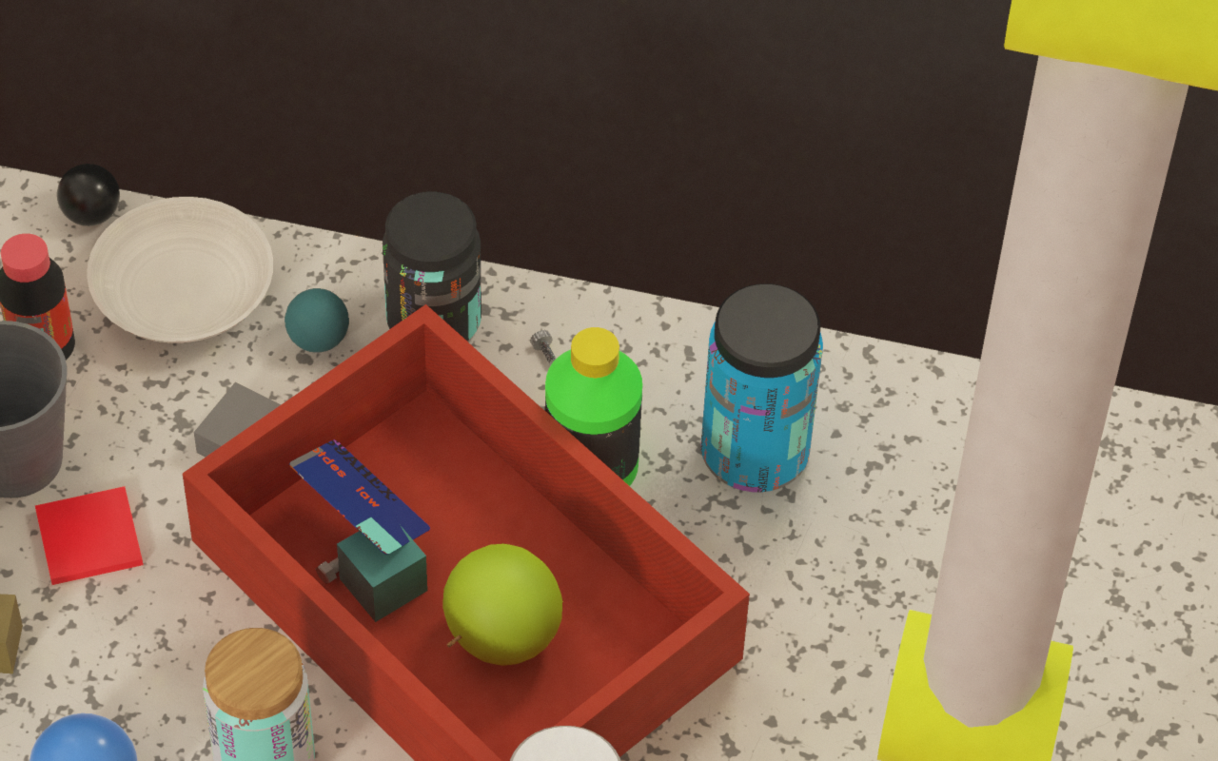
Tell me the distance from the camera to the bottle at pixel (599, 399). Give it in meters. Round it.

2.0

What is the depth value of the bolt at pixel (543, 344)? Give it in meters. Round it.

2.1

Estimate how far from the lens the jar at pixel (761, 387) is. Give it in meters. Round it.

2.0

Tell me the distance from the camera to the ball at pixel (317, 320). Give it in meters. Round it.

2.1

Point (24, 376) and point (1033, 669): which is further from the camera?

point (24, 376)

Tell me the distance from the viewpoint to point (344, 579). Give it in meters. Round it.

2.0

